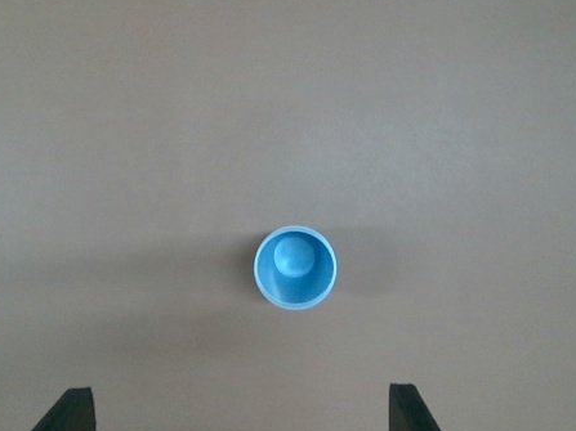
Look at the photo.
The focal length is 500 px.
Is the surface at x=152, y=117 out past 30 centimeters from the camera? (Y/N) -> Y
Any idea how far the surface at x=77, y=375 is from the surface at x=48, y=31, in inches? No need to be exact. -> Estimated: 16 inches.
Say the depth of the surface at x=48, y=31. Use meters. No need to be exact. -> 0.57 meters.
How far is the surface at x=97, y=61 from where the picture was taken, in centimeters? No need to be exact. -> Approximately 57 centimeters.
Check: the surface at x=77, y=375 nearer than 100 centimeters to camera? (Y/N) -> Y
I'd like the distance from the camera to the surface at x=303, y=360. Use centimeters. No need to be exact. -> 58 centimeters from the camera.
